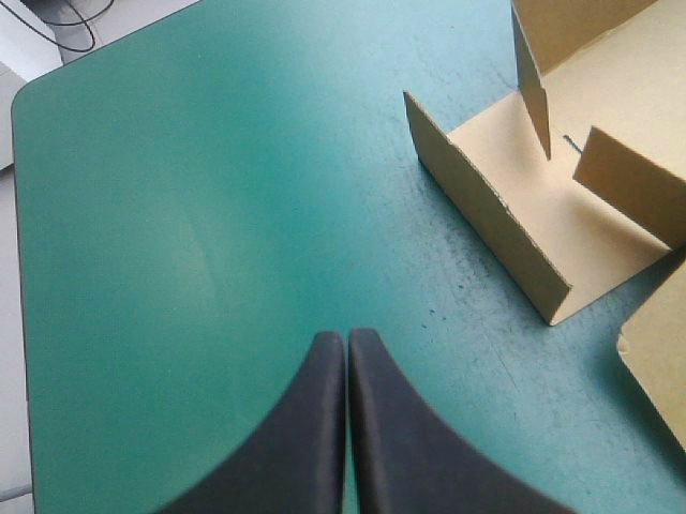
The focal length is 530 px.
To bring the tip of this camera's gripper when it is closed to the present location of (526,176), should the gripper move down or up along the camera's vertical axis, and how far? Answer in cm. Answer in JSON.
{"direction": "up", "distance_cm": 7.6}

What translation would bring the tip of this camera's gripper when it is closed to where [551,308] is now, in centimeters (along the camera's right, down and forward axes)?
(14.5, 2.2, 24.8)

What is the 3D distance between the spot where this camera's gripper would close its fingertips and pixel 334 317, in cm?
31.9

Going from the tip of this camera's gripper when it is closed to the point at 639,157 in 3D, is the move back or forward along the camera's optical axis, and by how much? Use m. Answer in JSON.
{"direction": "forward", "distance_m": 0.213}

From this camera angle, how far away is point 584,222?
41.1 centimetres

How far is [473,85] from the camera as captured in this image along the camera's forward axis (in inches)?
18.95

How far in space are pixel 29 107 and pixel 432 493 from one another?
2.276 feet

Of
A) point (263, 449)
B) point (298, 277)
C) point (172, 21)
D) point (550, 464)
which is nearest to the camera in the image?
point (263, 449)

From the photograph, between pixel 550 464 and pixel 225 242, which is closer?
pixel 550 464

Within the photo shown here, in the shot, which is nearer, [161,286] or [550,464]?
[550,464]

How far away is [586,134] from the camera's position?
436 mm

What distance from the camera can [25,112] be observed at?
621 mm

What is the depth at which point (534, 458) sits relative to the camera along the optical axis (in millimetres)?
365

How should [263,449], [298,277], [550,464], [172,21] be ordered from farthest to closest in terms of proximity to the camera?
[172,21] > [298,277] > [550,464] > [263,449]

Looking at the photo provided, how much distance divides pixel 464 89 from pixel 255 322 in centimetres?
28.0

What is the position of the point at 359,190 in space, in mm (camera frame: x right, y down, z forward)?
(19, -37, 473)

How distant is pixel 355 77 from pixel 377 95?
0.033 meters

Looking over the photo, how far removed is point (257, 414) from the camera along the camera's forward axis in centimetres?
42.4

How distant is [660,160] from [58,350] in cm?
53.9

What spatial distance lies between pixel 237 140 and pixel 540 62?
0.288m

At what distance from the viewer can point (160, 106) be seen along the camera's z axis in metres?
0.570

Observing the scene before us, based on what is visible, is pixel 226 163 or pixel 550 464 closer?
pixel 550 464

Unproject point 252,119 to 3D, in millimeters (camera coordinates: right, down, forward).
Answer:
(-86, -112, 533)

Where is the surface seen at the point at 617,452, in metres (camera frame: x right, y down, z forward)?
(0.184, 0.147, 0.354)

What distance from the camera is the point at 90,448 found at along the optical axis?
0.451 metres

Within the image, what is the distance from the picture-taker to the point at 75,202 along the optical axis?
0.552m

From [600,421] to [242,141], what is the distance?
0.385 metres
